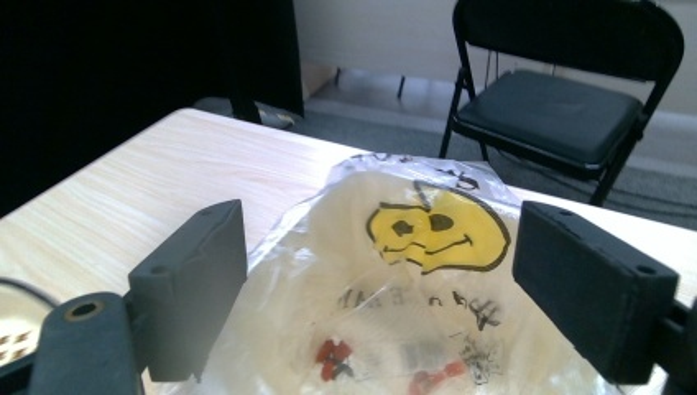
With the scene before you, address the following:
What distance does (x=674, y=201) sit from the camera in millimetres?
1340

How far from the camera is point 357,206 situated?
238 millimetres

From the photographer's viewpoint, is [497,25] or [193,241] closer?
[193,241]

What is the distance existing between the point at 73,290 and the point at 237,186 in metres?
0.21

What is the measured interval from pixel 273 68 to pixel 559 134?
1.06 meters

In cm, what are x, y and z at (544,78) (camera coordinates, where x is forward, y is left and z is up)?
(115.5, -64.5, 39.2)

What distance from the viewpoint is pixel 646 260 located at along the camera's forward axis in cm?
6.5

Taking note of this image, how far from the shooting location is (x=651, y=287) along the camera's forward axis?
0.06m

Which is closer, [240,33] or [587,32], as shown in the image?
[587,32]

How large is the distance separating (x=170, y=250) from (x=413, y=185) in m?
0.17

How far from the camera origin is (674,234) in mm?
364

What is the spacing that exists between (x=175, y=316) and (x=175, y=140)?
572 mm

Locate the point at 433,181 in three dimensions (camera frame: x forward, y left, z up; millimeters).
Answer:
(222, -53, 10)

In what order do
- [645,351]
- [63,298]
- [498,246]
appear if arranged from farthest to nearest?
1. [63,298]
2. [498,246]
3. [645,351]

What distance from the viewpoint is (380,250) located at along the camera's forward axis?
0.814 ft

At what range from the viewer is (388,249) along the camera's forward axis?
24.7 cm

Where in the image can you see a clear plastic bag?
[395, 278]

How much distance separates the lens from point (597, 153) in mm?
864
